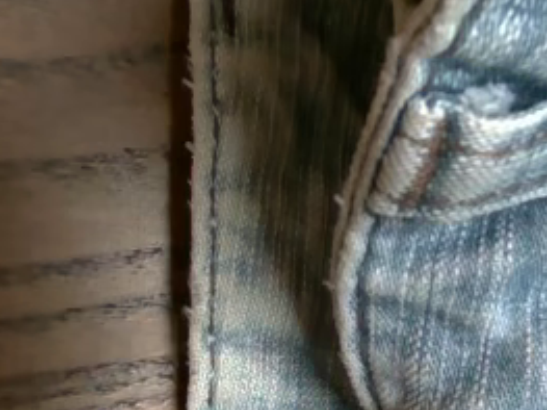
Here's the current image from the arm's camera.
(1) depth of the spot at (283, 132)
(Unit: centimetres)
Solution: About 9.5 centimetres
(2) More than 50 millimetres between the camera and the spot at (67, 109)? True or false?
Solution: True
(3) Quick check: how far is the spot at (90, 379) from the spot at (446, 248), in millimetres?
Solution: About 49 millimetres
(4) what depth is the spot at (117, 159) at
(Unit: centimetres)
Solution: About 9.0 centimetres
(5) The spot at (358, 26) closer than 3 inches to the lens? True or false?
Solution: False
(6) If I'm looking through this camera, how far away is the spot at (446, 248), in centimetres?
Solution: About 9.3 centimetres
